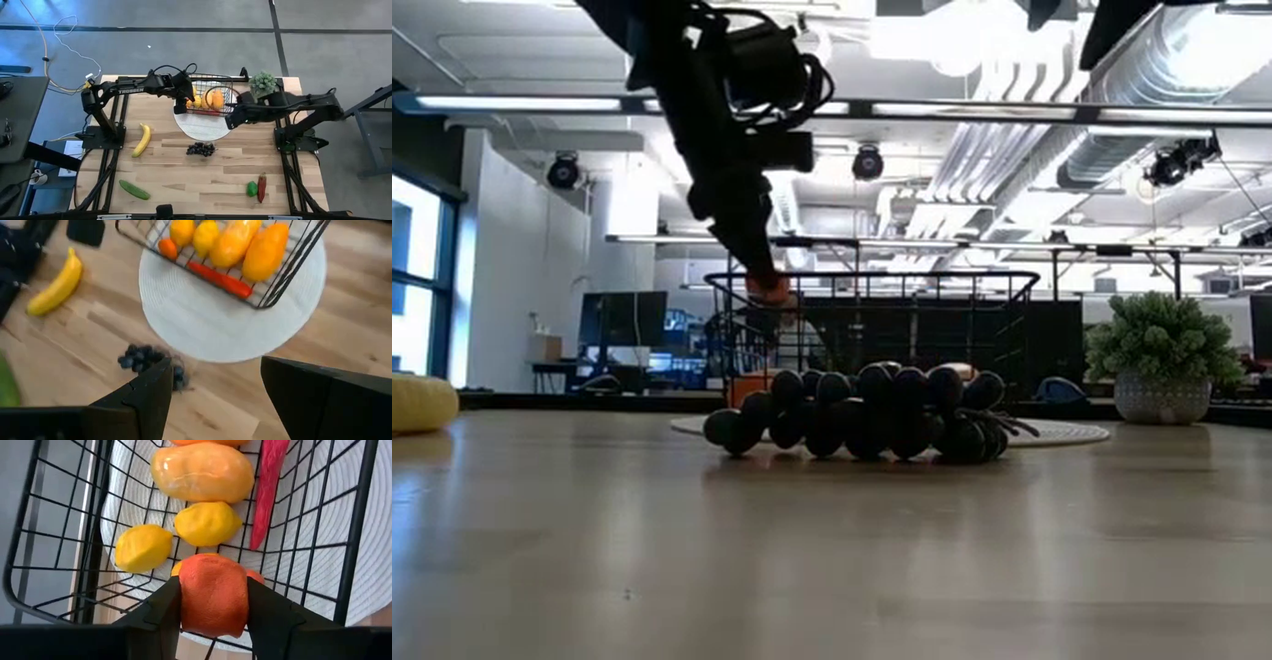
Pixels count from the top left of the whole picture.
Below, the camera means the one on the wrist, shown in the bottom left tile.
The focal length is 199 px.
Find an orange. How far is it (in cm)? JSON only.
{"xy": [214, 595], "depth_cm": 9.0}
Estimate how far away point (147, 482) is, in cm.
26.7
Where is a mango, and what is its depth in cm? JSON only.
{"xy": [202, 472], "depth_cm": 20.2}
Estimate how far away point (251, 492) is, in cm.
23.2
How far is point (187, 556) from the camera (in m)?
0.244
